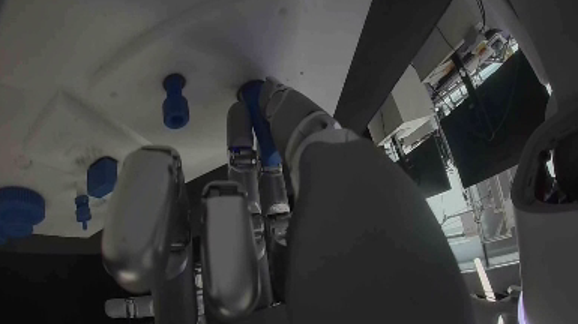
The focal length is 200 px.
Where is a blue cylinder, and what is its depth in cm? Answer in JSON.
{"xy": [174, 105], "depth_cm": 8.2}
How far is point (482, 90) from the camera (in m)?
0.710
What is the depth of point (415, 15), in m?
0.130
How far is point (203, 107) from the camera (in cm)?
11.9
